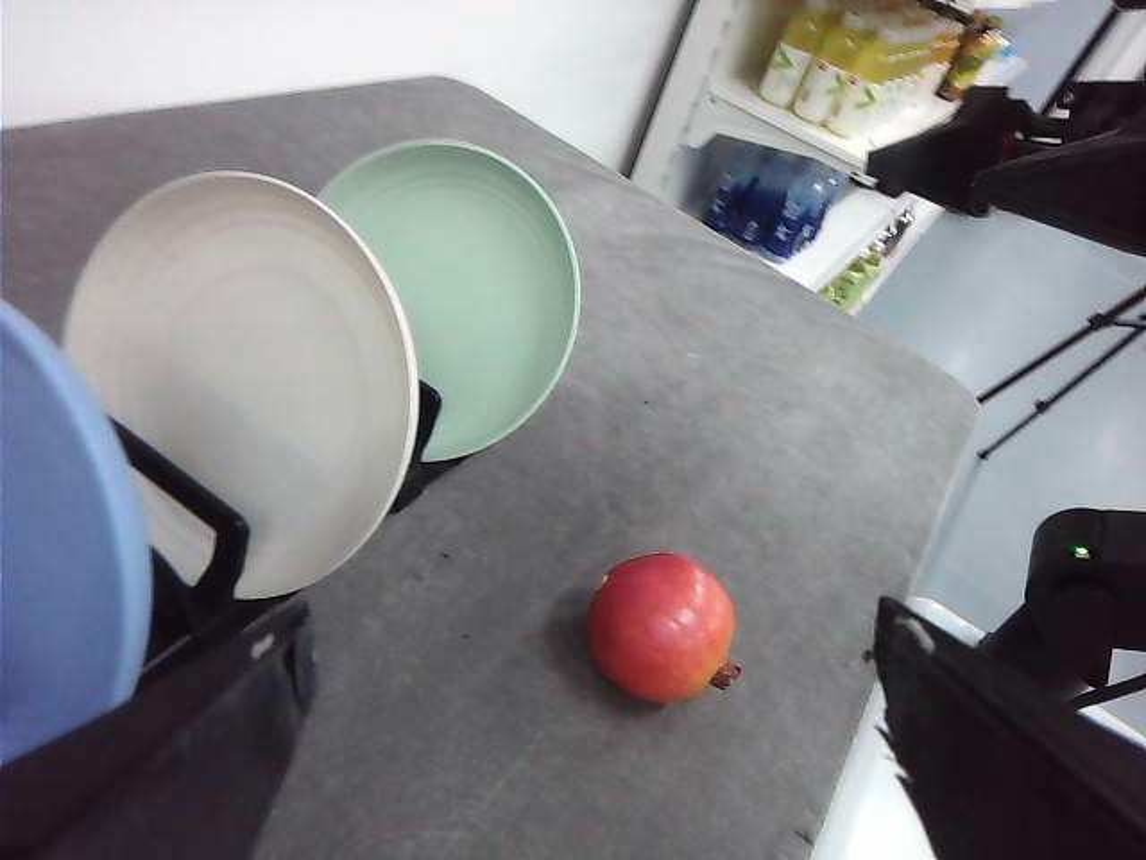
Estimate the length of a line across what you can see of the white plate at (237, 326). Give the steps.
Actual span ~ 20.1 cm
Opposite edges: (145, 198), (375, 527)
Span in pixels = sqrt((375 - 145)**2 + (527 - 198)**2) = 401 px
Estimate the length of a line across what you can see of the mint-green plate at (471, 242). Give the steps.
Actual span ~ 18.7 cm
Opposite edges: (415, 142), (526, 420)
Span in pixels = sqrt((526 - 415)**2 + (420 - 142)**2) = 299 px
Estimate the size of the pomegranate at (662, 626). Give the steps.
Actual span ~ 8.2 cm
Opposite edges: (587, 633), (734, 620)
Span in pixels = sqrt((734 - 587)**2 + (633 - 620)**2) = 148 px
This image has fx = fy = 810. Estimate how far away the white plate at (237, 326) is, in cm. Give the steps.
Depth = focal length * actual span / span in pixels = 810 * 20.1 / 401 = 40.6 cm
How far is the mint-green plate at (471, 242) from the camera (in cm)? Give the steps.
Depth = focal length * actual span / span in pixels = 810 * 18.7 / 299 = 50.7 cm
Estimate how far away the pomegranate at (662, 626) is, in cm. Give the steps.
Depth = focal length * actual span / span in pixels = 810 * 8.2 / 148 = 44.9 cm
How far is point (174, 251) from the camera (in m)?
0.422
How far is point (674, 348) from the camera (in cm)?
76.3
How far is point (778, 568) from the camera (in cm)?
58.6
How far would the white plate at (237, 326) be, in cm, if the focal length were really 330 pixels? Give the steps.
Depth = focal length * actual span / span in pixels = 330 * 20.1 / 401 = 16.5 cm
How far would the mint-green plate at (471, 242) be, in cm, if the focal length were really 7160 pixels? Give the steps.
Depth = focal length * actual span / span in pixels = 7160 * 18.7 / 299 = 447.8 cm
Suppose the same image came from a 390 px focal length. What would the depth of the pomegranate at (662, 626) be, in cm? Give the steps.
Depth = focal length * actual span / span in pixels = 390 * 8.2 / 148 = 21.6 cm
